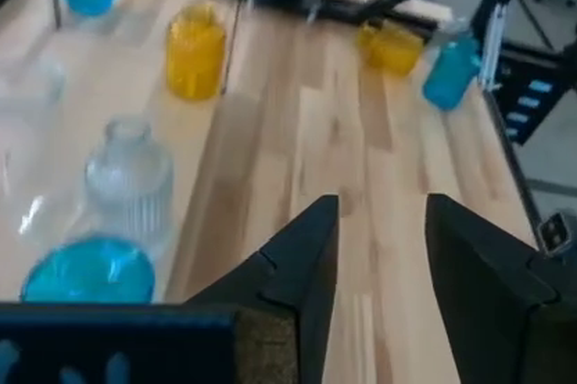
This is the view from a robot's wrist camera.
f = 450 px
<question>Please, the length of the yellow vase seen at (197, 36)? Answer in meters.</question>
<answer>It comes to about 0.101 m.</answer>
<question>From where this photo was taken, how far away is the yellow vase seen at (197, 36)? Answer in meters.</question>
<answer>0.463 m.</answer>
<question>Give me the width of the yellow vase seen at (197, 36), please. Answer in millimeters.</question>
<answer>Somewhere near 58 mm.</answer>
